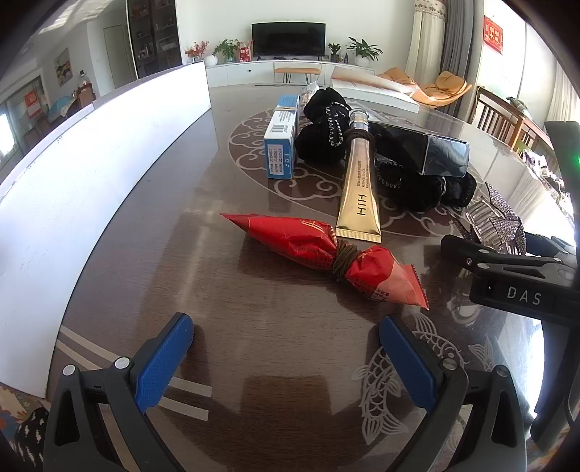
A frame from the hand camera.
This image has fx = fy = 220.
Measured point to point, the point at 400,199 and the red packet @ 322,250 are 0.11 m apart.
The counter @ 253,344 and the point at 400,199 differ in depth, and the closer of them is the counter @ 253,344.
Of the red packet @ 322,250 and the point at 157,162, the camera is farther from the point at 157,162.
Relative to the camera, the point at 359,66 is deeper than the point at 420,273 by 1.73 m.
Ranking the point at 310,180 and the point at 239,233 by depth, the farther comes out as the point at 310,180.
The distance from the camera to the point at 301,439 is 0.08 m.
